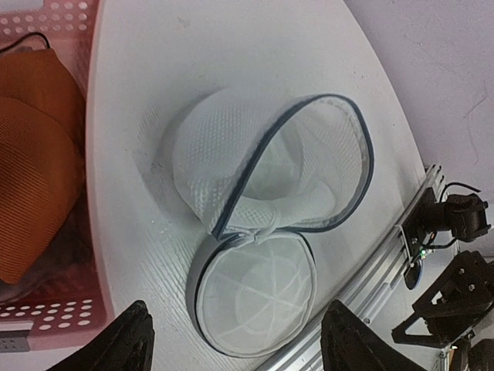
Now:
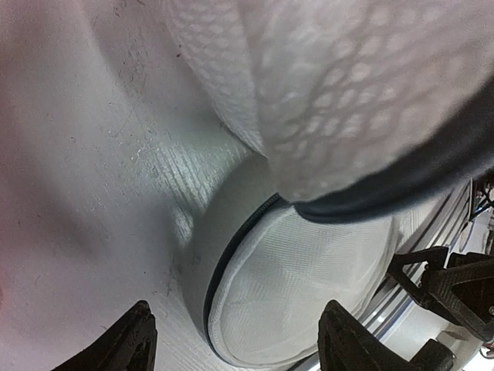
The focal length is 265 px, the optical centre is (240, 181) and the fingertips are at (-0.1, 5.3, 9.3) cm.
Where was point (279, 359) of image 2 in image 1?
[244, 350]
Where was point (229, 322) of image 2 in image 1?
[207, 310]
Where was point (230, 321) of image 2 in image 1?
[207, 309]
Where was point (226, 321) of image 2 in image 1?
[205, 309]
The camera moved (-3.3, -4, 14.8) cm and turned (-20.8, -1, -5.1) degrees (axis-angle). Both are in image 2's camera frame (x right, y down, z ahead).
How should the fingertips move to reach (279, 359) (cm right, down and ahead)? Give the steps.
Match in image 1: (244, 350)
Lens distortion: noticeable, but triangulation still works here
Without the rotation = (244, 350) rotated by (20.8, 1, 5.1) degrees = (239, 236)
Shift in y = 236 - 359 = -123 px
Pixels from centre = 236 - 181 = 55 px
Depth = (focal length * move down - pixels from centre * move ahead) / shift = (265 * (-4) - 55 * 14.8) / (-123) = (-1060 - 814) / (-123) = -1874 / (-123) = 15.2 cm
Right of the camera: about 2.6 cm
Down from the camera: about 12.2 cm
From the fingertips = (right, down, depth) - fingertips = (2.6, 12.2, 15.2) - (-0.1, 5.3, 9.3) = (2.7, 6.9, 5.9) cm
Is that point where the fingertips would close? no
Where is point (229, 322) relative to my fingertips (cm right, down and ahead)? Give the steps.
Match in image 1: (207, 310)
Lens distortion: noticeable, but triangulation still works here
Without the rotation = (207, 310) rotated by (20.8, 1, 5.1) degrees = (208, 202)
Shift in y = 202 - 322 = -120 px
Pixels from centre = 202 - 181 = 21 px
Depth = (focal length * move down - pixels from centre * move ahead) / shift = (265 * (-4) - 21 * 14.8) / (-120) = (-1060 - 310.8) / (-120) = -1370.8 / (-120) = 11.4 cm
Right of the camera: about -0.5 cm
Down from the camera: about 6.7 cm
From the fingertips = (right, down, depth) - fingertips = (-0.5, 6.7, 11.4) - (-0.1, 5.3, 9.3) = (-0.4, 1.4, 2.1) cm
Is that point where the fingertips would close? no
